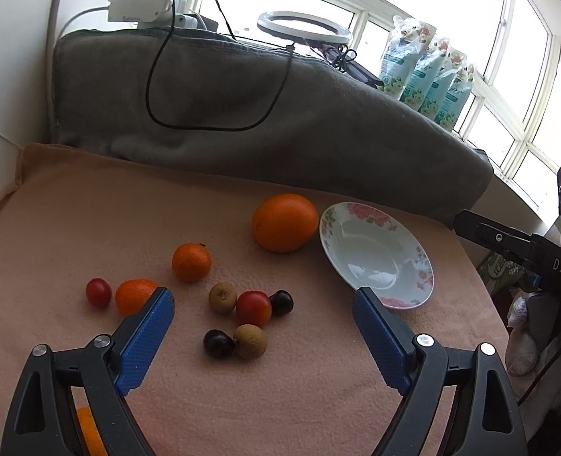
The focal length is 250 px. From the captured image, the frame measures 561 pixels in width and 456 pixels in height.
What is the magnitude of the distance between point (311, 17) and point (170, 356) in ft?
2.715

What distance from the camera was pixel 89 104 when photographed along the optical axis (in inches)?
9.18

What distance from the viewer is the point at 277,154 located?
309 millimetres

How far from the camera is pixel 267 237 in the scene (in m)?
0.255

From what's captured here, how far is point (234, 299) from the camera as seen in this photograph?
0.659 feet

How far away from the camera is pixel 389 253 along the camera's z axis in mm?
333

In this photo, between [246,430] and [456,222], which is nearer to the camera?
[246,430]

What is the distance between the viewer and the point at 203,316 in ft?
0.645

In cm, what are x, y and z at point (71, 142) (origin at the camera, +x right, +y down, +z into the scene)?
(-30.7, -12.6, 25.1)

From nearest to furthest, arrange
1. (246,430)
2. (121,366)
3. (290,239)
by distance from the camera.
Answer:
(121,366) → (246,430) → (290,239)

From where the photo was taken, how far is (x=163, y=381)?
0.467 feet

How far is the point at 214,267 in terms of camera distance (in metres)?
0.238

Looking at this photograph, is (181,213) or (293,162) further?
(293,162)

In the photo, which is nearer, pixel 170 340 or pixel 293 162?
pixel 170 340

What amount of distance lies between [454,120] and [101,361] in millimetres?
727

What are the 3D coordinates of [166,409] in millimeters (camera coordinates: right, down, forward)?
(-78, 131, 127)

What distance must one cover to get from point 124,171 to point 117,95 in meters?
0.108

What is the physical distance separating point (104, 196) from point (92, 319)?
0.535 ft

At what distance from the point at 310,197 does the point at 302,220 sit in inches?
4.45

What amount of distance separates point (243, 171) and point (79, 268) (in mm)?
237

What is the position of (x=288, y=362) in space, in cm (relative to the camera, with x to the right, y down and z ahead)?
(0.9, 11.5, 18.9)

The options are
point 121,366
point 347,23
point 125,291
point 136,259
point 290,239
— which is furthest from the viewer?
point 347,23

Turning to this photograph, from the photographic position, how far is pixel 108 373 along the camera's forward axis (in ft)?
0.169
